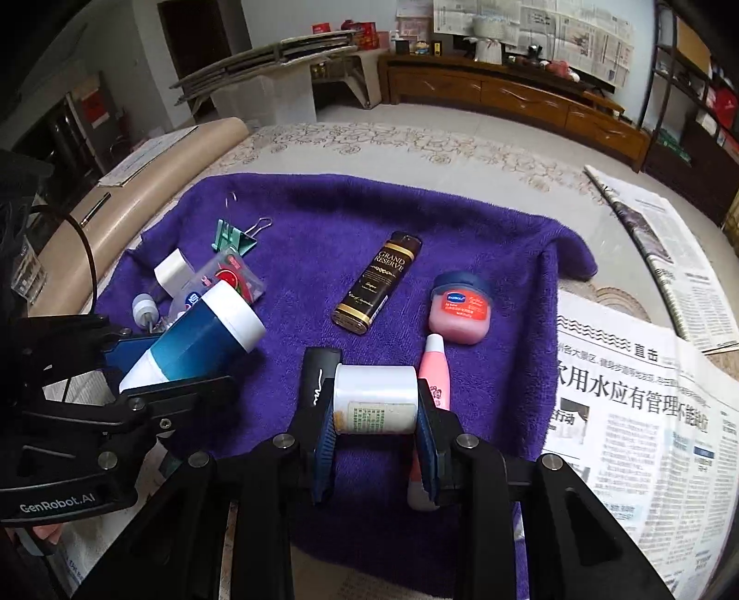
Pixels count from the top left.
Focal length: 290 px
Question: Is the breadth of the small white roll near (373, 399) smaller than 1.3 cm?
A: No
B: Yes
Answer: A

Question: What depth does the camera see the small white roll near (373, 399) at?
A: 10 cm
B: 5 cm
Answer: A

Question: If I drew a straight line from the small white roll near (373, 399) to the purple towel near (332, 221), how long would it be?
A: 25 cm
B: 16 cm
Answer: B

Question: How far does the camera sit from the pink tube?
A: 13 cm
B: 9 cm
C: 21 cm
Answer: A

